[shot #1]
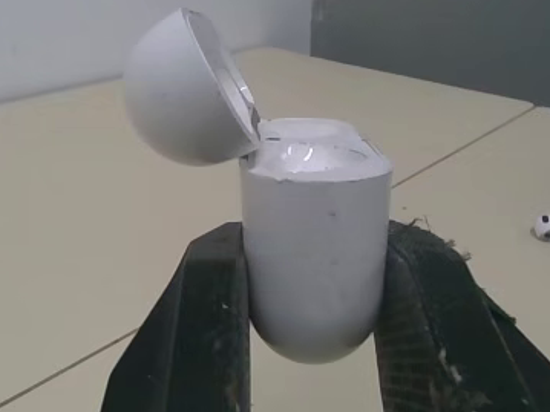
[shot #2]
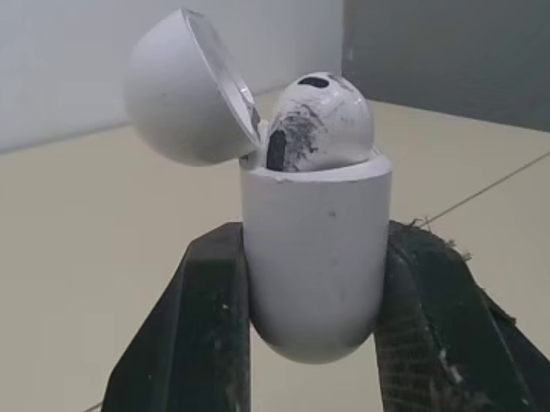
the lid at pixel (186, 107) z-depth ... 73 mm
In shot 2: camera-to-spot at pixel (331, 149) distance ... 76 mm
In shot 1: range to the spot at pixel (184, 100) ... 73 mm
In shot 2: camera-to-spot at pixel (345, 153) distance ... 76 mm
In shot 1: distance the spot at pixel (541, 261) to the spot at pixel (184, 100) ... 313 mm
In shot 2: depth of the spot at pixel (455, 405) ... 62 mm
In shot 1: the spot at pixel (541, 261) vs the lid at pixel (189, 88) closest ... The lid at pixel (189, 88)
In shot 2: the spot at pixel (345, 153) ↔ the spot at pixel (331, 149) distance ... 2 mm
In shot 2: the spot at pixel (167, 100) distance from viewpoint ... 73 mm
